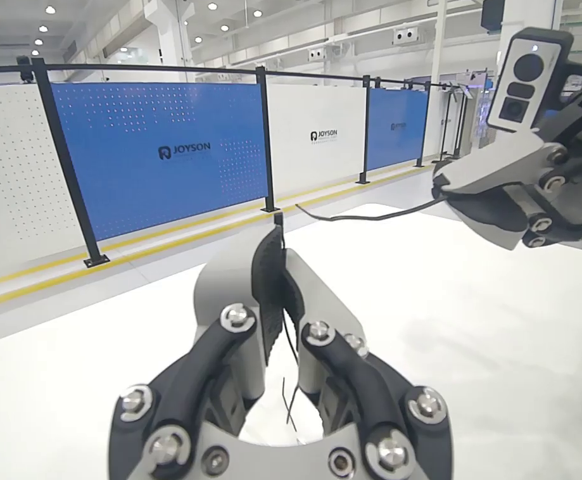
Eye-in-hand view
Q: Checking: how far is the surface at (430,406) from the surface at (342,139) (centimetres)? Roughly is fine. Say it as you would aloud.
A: Three hundred thirty-nine centimetres
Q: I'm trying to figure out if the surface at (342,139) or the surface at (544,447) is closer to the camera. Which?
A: The surface at (544,447)
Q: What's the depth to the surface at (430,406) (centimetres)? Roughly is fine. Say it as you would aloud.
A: Seven centimetres
